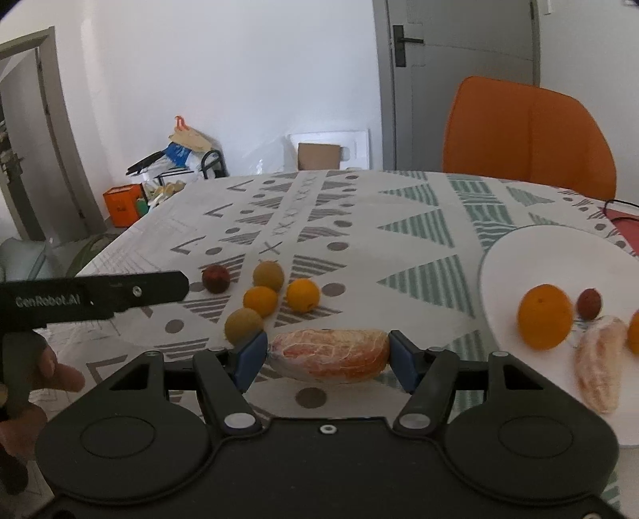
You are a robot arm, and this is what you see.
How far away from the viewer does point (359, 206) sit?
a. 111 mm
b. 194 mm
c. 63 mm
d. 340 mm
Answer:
d. 340 mm
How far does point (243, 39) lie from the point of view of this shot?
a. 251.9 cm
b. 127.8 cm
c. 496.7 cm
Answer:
b. 127.8 cm
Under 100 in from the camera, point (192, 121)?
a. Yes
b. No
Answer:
a. Yes
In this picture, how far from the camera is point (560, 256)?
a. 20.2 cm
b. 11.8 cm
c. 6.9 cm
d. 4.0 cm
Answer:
a. 20.2 cm
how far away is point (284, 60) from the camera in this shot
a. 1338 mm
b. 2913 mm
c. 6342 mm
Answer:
a. 1338 mm
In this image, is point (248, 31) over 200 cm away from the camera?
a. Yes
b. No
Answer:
b. No
